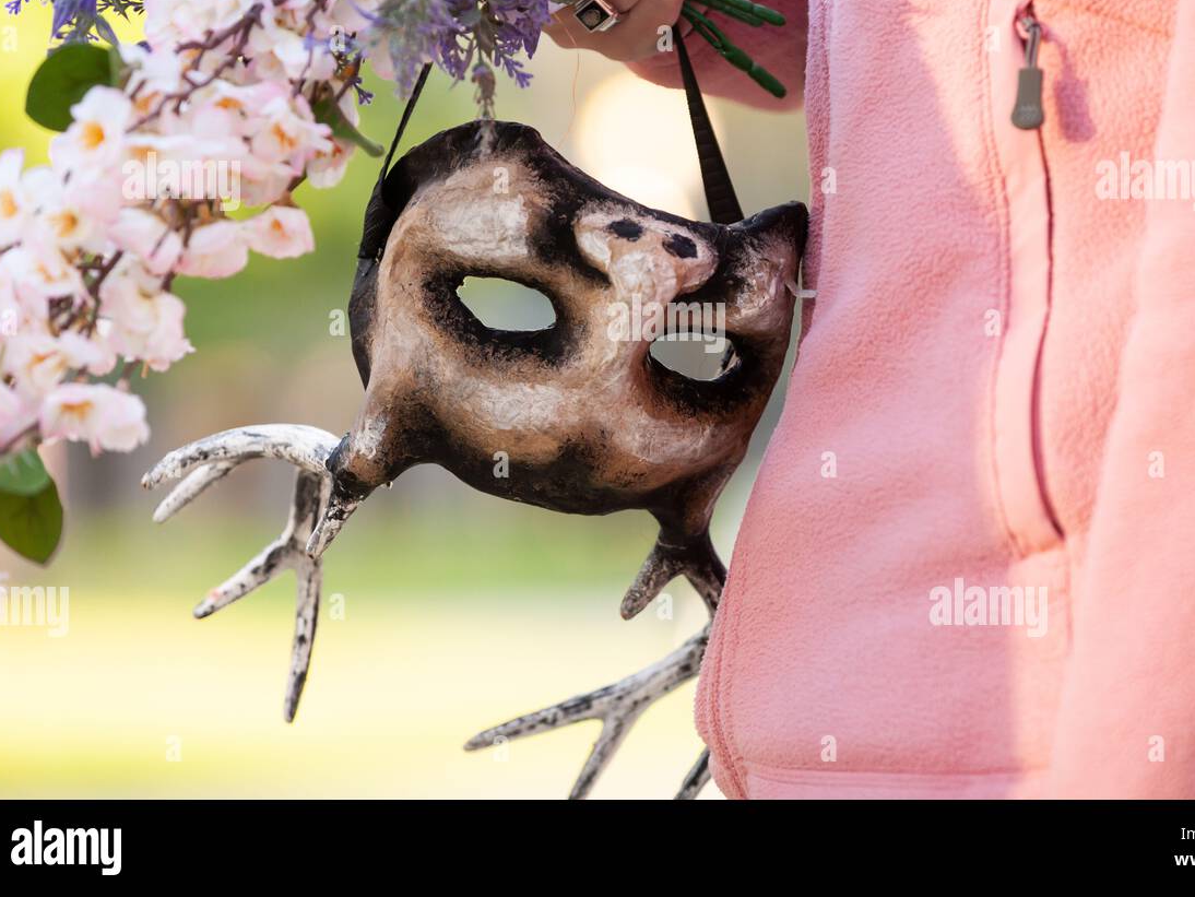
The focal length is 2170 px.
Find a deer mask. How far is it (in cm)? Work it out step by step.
Position in the image: (537, 380)
Edges: (197, 613), (799, 203)
Size in the image = √((799 - 197)² + (613 - 203)²) = 728 px
True size ≈ 24.2 cm
Depth = focal length · true size / size in the image = 2170 · 24.2 / 728 = 72.1 cm
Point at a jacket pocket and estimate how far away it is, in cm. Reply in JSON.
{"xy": [1020, 269], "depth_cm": 67.8}
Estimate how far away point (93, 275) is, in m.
0.628
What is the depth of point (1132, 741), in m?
0.632
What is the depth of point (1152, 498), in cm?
64.0
